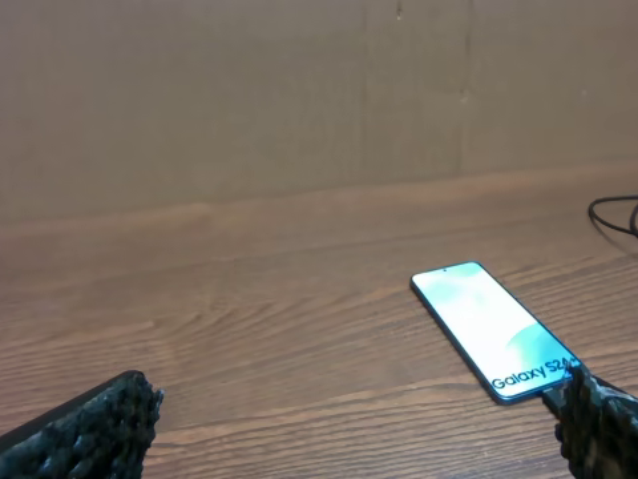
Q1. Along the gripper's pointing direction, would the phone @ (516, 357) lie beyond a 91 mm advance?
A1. yes

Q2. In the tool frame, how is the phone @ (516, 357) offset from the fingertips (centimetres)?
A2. right by 11.6 cm / down by 15.0 cm / forward by 18.3 cm

